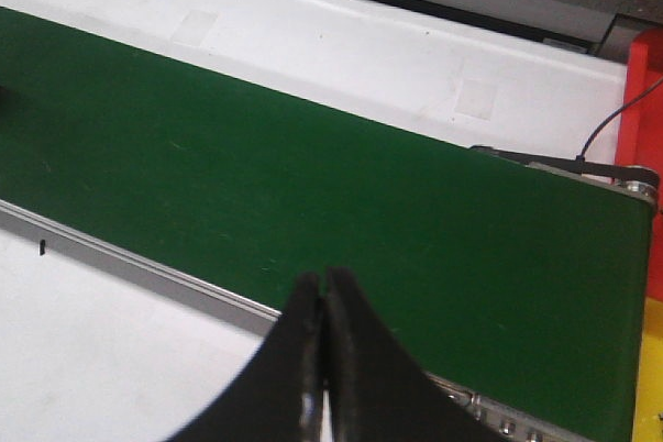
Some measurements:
Question: By how much, and which way, is the red plastic tray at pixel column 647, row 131 off to the side of the gripper (m)? Just the number. Count right as positive.
Answer: 0.261

Question: How much does the wrist need to advance for the fingertips to be even with the red plastic tray (m)? Just the number.
Answer: 0.331

